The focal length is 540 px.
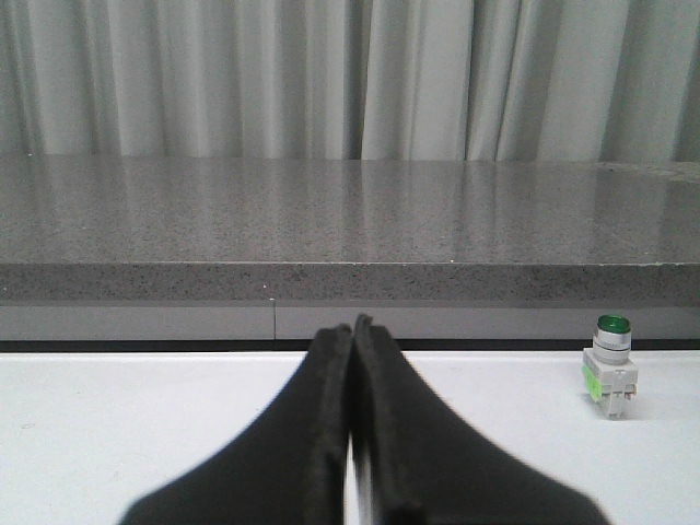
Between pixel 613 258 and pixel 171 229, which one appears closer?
pixel 613 258

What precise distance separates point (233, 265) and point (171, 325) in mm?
91

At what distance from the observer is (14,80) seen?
3.431 ft

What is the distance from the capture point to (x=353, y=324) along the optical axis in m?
0.53

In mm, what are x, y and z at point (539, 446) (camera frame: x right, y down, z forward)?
(142, 155, 409)

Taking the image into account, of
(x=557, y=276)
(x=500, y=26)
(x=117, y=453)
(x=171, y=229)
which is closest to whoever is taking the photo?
(x=117, y=453)

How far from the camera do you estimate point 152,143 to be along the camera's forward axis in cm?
109.8

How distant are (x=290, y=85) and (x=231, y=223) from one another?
0.53m

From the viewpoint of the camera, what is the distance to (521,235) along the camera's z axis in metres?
0.59

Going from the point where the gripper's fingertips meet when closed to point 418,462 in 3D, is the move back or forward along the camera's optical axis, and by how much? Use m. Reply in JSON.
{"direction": "back", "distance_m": 0.053}

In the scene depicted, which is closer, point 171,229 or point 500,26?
point 171,229

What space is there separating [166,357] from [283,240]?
0.531 ft

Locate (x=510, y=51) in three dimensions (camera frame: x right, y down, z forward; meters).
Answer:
(0.312, -0.368, 1.063)

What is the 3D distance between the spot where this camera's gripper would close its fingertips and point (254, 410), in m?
0.35

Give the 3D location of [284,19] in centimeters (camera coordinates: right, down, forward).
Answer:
(-12.6, -42.2, 103.6)

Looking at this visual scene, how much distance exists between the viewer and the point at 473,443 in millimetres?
69

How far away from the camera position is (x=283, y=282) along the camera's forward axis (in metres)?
0.51

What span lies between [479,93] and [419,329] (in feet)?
2.30

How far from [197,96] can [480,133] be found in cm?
57.3

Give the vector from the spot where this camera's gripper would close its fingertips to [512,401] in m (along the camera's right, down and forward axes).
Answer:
(0.138, 0.105, 0.346)

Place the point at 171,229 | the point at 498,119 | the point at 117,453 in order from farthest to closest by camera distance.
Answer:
the point at 498,119 → the point at 171,229 → the point at 117,453

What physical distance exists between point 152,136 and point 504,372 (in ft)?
2.85

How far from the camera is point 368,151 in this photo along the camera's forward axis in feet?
3.64

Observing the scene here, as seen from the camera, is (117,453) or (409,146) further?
(409,146)

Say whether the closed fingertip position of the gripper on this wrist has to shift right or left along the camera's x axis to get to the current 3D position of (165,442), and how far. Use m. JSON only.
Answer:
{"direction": "left", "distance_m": 0.137}

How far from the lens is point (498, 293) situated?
1.697ft

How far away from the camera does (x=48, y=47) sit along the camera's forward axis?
1016 mm
